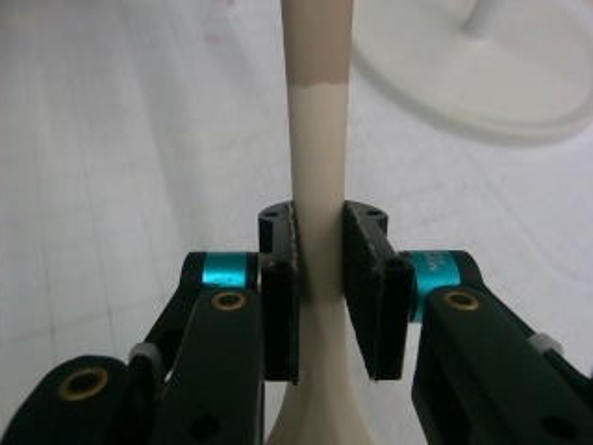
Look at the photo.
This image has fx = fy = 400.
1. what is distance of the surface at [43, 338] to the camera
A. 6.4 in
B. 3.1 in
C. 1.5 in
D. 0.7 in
A
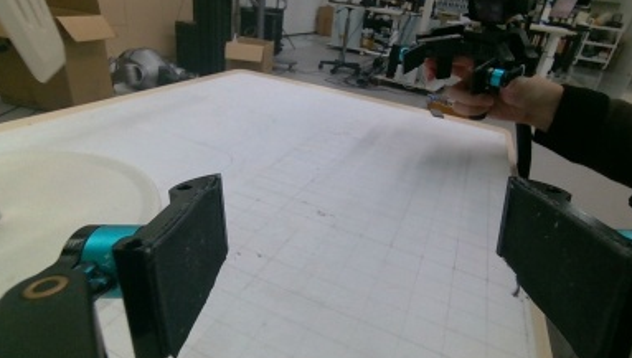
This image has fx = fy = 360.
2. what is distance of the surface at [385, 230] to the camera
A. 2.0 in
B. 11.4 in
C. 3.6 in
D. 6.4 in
B
